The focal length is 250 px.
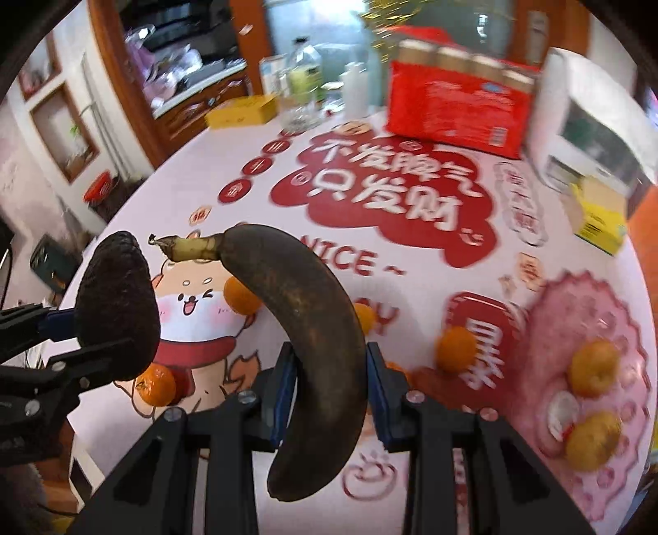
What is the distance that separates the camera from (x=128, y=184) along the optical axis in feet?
3.427

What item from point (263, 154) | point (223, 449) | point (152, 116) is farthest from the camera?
point (152, 116)

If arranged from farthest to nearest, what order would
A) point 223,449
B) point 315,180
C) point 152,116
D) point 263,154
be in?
point 152,116
point 263,154
point 315,180
point 223,449

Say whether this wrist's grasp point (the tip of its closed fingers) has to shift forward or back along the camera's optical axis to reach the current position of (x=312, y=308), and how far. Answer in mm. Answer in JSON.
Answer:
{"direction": "back", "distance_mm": 36}

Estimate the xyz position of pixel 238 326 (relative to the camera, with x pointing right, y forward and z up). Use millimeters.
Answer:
(-92, 238, -43)

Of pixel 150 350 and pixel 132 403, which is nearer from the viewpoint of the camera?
pixel 150 350

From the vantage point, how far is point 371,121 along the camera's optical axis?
444 mm

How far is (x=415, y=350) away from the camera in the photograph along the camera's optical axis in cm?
21.3

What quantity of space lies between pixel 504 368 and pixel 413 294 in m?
0.123

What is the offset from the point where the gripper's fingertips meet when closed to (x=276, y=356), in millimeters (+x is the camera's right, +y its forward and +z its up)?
(-50, 91, -31)

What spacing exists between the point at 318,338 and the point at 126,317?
0.088m

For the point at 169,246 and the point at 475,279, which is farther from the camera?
the point at 475,279

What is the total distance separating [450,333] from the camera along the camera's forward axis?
189 mm

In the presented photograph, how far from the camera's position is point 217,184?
36.8 cm

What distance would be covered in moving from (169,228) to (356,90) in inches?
17.34

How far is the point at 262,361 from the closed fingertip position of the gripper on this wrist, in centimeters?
11.5

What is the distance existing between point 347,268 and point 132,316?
208 mm

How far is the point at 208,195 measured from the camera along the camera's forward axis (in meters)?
0.356

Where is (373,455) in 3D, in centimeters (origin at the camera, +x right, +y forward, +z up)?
(3.6, 16.9, -14.2)

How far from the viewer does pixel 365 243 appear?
0.910ft

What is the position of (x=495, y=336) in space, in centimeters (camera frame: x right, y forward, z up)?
(16.6, 20.8, -5.3)

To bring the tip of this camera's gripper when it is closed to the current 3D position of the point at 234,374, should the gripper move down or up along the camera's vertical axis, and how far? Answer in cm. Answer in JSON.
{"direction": "down", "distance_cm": 4.9}

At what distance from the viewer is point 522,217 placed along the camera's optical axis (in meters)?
0.284

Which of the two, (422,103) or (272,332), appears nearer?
(272,332)

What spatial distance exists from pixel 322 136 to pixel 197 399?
459 mm

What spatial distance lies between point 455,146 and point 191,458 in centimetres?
53.2

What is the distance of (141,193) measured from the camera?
0.409 meters
